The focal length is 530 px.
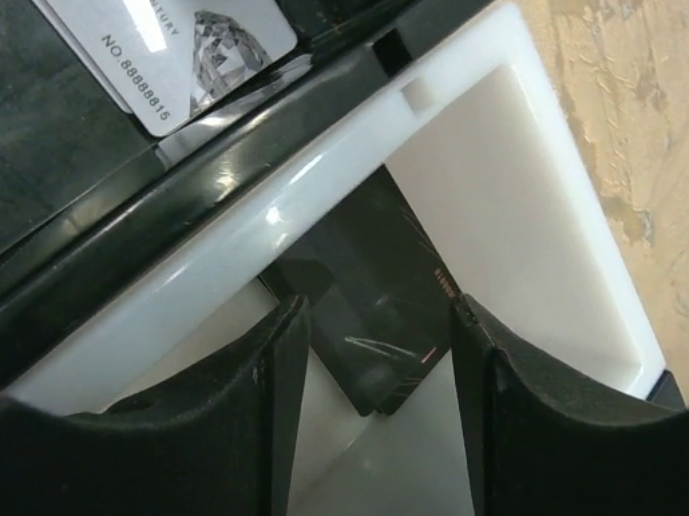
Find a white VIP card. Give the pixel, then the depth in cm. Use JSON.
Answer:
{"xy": [174, 42], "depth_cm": 14.6}

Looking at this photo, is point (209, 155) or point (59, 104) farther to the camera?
point (59, 104)

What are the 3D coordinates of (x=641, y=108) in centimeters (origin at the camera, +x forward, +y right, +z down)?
(26.2, 15.6, -7.8)

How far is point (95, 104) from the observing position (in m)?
0.141

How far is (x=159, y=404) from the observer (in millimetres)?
76

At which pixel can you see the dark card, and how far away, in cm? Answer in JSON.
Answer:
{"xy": [381, 324], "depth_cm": 18.8}

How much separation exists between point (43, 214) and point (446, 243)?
122 millimetres

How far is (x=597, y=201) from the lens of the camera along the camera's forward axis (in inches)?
5.15

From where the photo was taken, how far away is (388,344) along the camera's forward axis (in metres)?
0.190

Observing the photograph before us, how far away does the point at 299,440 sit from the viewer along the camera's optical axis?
0.605 ft

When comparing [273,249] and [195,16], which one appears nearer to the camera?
[273,249]

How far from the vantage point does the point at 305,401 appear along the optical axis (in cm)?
18.4

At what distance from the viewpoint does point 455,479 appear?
0.525ft

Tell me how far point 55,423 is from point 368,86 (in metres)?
0.075

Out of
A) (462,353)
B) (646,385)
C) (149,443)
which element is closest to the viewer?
(149,443)

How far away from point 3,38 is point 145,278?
0.297 feet

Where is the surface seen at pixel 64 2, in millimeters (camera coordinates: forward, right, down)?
(134, -70, -64)

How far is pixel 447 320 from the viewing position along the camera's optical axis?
0.200 metres

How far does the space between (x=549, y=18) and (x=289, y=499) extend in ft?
0.731
